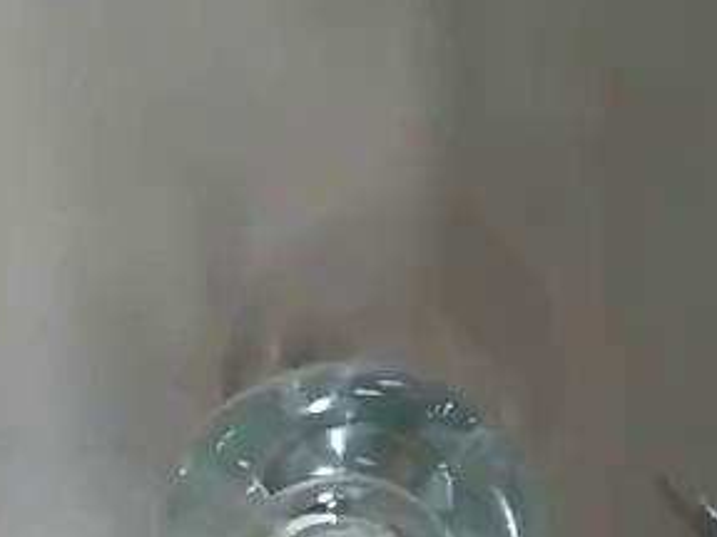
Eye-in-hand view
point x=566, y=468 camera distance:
23.2 cm
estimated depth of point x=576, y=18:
22.5 cm
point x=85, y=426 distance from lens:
23.5 cm
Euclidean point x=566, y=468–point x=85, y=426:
11.8 cm
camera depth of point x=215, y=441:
22.4 cm
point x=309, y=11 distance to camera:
22.7 cm
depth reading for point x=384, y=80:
22.7 cm
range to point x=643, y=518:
23.2 cm
